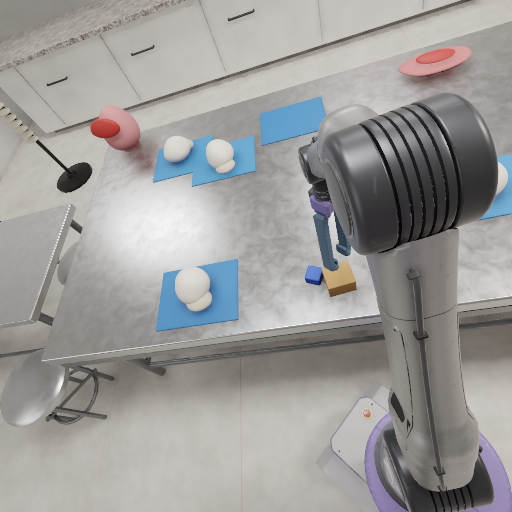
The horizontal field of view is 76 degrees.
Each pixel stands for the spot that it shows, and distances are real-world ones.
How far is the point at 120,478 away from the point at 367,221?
7.524 feet

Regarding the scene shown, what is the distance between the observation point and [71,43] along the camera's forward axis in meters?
3.316

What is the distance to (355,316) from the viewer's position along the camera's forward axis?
1.150m

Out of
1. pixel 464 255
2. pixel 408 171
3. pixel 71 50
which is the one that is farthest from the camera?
pixel 71 50

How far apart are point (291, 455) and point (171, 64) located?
12.737ft

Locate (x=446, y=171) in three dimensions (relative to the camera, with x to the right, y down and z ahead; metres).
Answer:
(0.144, -0.064, 0.246)

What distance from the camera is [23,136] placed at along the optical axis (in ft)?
10.348

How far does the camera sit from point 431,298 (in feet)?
1.050

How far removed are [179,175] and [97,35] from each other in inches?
105.36

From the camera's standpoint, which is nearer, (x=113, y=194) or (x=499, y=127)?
(x=499, y=127)

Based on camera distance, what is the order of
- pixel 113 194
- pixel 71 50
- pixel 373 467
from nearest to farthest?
1. pixel 373 467
2. pixel 113 194
3. pixel 71 50

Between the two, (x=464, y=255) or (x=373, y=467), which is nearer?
(x=373, y=467)

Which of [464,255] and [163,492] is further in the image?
[163,492]

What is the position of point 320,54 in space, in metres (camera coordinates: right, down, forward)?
(0.708, -2.212, 3.588)

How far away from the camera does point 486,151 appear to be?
0.793ft

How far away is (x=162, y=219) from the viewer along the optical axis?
5.546 feet

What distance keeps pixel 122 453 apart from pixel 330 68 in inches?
149.62

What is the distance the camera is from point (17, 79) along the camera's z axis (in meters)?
3.716

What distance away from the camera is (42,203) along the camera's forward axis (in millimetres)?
3638

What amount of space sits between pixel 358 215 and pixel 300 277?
1.040 metres

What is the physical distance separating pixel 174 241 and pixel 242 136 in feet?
2.420

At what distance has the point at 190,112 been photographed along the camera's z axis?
373.4 centimetres

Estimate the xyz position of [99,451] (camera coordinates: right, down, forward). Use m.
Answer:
(-0.971, 1.213, 2.027)
